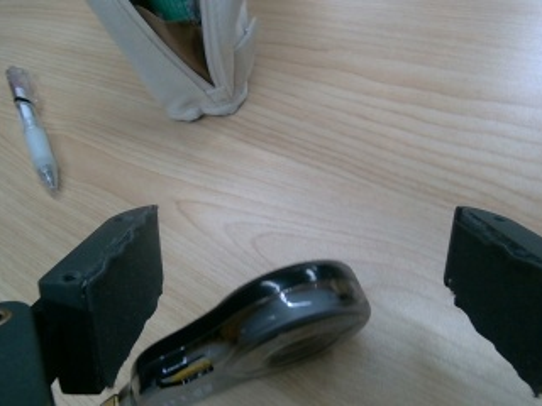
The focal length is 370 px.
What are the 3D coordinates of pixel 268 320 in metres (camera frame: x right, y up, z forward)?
(-0.001, -0.031, 0.097)

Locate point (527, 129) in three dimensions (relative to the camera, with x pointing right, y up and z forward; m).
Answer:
(0.115, 0.033, 0.163)

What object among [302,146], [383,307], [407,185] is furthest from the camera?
[302,146]

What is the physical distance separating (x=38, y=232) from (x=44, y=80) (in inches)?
5.58

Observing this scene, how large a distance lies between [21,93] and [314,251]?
23.1cm

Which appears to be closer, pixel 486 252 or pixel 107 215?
pixel 486 252

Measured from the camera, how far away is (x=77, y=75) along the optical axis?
266mm

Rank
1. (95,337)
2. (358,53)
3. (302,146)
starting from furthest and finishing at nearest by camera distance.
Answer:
1. (358,53)
2. (302,146)
3. (95,337)

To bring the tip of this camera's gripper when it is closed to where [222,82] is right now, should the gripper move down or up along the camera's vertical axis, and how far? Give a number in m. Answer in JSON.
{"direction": "up", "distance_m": 0.068}

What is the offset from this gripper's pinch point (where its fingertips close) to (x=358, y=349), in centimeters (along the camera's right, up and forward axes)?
(2.1, -4.5, 1.6)

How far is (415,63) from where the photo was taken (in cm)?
20.1

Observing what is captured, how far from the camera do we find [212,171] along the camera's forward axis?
18.8 cm

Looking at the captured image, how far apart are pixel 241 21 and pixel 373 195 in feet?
0.33

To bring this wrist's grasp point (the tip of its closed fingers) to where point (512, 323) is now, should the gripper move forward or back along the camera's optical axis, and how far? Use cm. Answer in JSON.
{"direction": "back", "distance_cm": 3.9}

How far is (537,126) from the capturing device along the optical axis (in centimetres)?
16.2

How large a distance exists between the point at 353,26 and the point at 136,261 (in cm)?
21.1

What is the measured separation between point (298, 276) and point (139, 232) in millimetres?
44

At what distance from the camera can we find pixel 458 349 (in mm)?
122

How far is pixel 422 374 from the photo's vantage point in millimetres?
120

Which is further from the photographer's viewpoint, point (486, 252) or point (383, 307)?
point (383, 307)

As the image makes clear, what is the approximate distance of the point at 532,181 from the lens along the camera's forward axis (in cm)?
14.9

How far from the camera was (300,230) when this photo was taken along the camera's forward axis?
159 mm

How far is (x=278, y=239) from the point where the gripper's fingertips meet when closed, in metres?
0.05

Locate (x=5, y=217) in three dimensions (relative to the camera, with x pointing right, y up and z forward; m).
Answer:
(-0.145, -0.008, 0.201)

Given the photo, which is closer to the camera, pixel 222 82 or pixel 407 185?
pixel 407 185

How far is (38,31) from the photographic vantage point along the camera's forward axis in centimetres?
32.0

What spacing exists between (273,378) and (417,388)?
4.8cm
